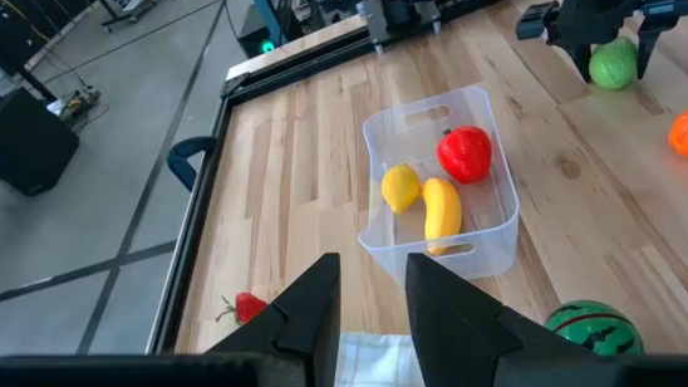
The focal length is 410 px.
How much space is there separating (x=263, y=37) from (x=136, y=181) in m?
1.451

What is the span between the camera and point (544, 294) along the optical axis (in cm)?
35.5

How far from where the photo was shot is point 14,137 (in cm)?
317.4

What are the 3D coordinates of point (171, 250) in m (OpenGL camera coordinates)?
(-0.916, -0.303, -2.141)

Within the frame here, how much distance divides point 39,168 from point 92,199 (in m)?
0.776

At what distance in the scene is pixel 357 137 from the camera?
61.6cm

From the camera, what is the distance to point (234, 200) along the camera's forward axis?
0.630 m

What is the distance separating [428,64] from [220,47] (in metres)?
3.782

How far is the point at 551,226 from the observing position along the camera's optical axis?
395mm

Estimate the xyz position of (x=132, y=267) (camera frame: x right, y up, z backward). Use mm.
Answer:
(-1157, -401, -2198)

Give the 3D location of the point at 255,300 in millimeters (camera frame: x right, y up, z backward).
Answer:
(-101, -122, -459)

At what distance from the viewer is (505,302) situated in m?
0.364

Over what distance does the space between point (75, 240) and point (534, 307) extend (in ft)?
9.803

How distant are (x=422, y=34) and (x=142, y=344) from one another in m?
1.748

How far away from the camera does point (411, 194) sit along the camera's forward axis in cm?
47.2

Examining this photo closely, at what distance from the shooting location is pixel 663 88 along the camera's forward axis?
1.477 ft

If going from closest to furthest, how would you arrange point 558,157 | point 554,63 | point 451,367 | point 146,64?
point 451,367, point 558,157, point 554,63, point 146,64

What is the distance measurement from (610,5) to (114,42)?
248.62 inches

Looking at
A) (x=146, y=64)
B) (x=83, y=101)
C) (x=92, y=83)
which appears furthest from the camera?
(x=92, y=83)

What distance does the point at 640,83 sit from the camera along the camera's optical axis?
468 mm

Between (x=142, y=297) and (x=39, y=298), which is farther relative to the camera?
(x=39, y=298)

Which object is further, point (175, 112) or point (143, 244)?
point (175, 112)

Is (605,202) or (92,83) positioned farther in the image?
(92,83)
